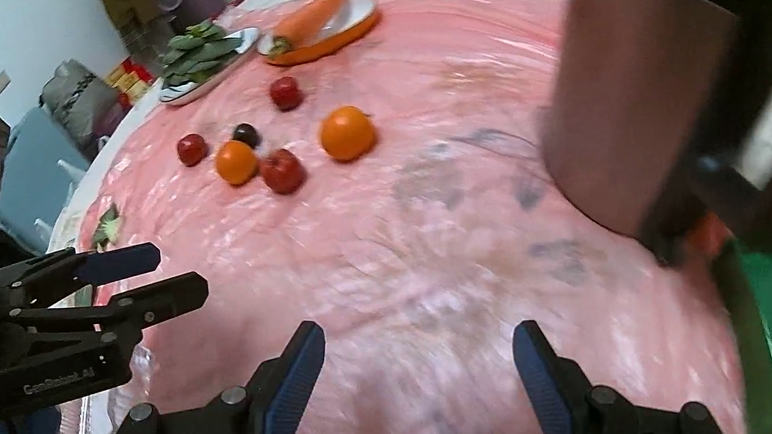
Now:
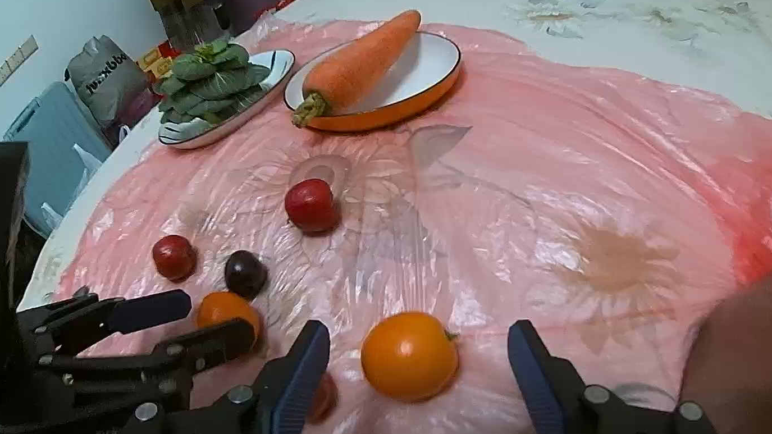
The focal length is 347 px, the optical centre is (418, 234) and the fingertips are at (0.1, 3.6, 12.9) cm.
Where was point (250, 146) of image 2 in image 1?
[239, 81]
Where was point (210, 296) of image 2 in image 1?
[225, 146]
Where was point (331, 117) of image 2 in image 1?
[293, 51]
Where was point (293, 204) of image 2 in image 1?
[276, 91]
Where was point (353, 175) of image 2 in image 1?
[310, 77]
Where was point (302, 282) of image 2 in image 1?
[283, 131]
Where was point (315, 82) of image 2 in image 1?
[280, 32]
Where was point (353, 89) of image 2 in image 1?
[306, 33]
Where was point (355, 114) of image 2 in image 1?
[308, 47]
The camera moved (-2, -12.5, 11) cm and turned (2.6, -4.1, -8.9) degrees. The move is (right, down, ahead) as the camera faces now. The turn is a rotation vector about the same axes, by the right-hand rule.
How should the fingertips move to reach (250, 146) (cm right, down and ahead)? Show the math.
Same point in image 1: (239, 81)
Lens distortion: too large to triangulate
Estimated depth ≈ 27.3 cm
Right of the camera ≈ -14.8 cm
Down from the camera ≈ -7.8 cm
Offset = (right, down, depth) - fingertips = (-14.8, -7.8, 27.3) - (0.1, 3.6, 12.9) = (-14.9, -11.4, 14.4) cm
Between the fingers? no
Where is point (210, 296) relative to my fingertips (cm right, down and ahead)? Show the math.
Same point in image 1: (225, 146)
Lens distortion: too large to triangulate
Estimated depth ≈ 16.7 cm
Right of the camera ≈ -11.7 cm
Down from the camera ≈ 3.4 cm
Offset = (right, down, depth) - fingertips = (-11.7, 3.4, 16.7) - (0.1, 3.6, 12.9) = (-11.8, -0.2, 3.8) cm
Between the fingers? no
